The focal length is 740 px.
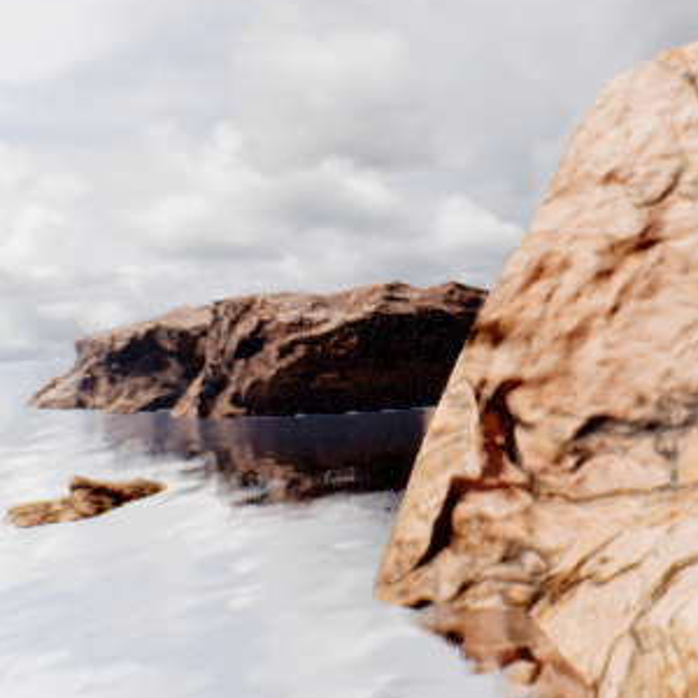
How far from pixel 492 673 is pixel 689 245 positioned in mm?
23821

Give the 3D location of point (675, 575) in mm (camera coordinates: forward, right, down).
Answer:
(21886, 9925, 6794)

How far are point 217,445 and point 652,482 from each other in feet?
169

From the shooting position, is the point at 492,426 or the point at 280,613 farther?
the point at 492,426

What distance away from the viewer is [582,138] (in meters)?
43.7

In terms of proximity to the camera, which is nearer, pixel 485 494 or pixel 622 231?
pixel 485 494

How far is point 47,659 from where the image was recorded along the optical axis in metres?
31.2

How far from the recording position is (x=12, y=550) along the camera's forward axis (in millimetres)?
47461

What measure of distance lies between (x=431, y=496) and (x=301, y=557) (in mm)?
8776

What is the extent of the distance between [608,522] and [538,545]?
3980 mm

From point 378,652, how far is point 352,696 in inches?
116

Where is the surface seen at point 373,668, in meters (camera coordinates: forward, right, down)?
(26.57, 1.12, 10.54)

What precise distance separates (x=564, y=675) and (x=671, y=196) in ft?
85.5

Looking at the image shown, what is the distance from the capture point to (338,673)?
26636 mm

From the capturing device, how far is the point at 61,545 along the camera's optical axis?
47.2 metres

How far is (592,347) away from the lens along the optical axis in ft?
125

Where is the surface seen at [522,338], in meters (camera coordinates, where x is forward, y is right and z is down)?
(40.55, 9.81, -0.66)

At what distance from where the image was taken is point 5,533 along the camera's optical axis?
51334mm

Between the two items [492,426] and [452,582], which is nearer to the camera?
[452,582]

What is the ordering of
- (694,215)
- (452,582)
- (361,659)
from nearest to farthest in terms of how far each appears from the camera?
(361,659) < (452,582) < (694,215)

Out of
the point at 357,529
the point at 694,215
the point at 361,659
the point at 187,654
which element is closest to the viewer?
the point at 361,659

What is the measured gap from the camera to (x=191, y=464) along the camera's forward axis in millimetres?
69333

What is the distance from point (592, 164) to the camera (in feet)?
140
